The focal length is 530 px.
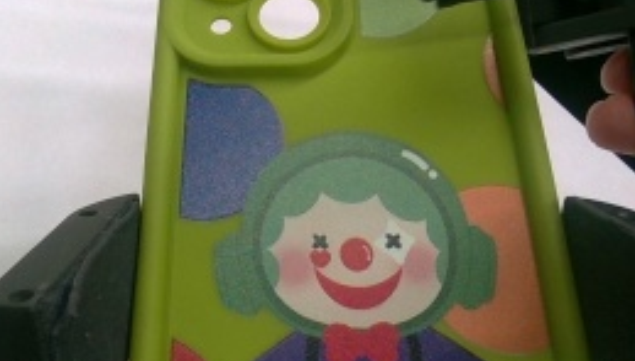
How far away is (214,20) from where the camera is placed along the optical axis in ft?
0.317

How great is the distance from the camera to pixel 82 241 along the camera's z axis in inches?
2.83

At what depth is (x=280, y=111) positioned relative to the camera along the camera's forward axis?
0.089 m

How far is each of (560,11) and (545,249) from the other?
0.298 feet

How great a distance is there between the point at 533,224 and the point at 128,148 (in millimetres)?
147

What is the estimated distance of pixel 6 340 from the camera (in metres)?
0.059

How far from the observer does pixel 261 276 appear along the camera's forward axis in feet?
0.259

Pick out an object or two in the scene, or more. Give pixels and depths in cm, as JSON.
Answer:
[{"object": "case", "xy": [364, 173], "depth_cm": 8.5}]

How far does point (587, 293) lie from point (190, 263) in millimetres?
60

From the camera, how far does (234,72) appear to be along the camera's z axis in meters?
0.091

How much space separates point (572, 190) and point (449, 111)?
28.6cm

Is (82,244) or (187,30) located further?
(187,30)

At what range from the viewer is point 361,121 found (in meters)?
0.089

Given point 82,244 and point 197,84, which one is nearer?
point 82,244

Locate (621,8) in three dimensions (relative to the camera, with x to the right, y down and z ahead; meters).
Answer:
(0.078, -0.044, 0.143)

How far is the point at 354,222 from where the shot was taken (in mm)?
82

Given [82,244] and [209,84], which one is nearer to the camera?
[82,244]

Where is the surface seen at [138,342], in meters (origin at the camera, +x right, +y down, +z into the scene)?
(-0.026, 0.023, 0.074)
